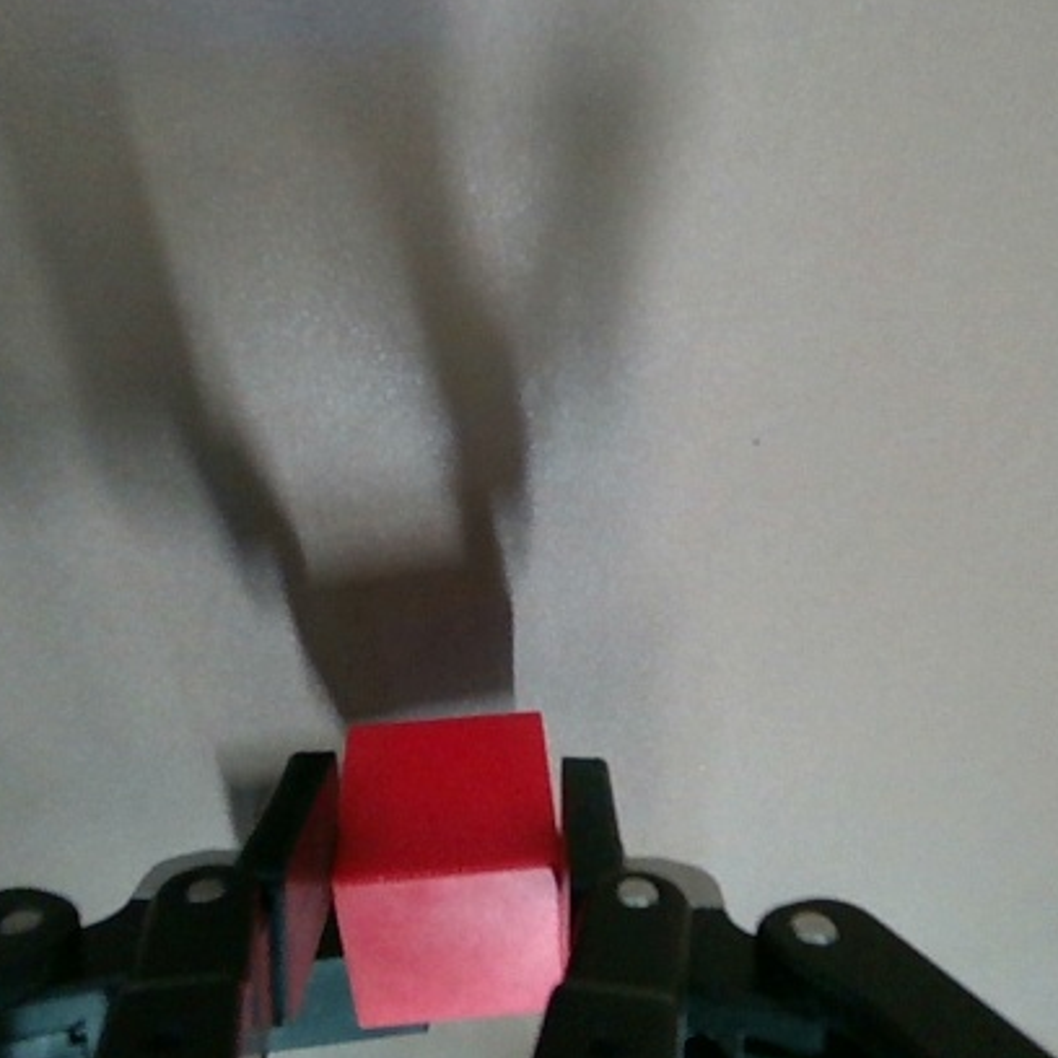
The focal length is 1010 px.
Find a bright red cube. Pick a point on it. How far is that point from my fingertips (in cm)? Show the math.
Where the fingertips would meet: pixel (448, 857), depth ≈ 16.4 cm
Bright red cube: pixel (442, 864), depth ≈ 14.6 cm
Forward = object depth − fingertip depth = 14.6 − 16.4 = -1.8 cm
Right of the fingertips ≈ 0.0 cm
Down from the fingertips ≈ -0.6 cm
Distance = √(forward² + right² + down²) = √((-1.8)² + 0.0² + (-0.6)²) = 1.9 cm
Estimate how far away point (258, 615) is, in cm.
18.2
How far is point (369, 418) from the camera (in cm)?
16.1
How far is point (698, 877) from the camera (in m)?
0.15
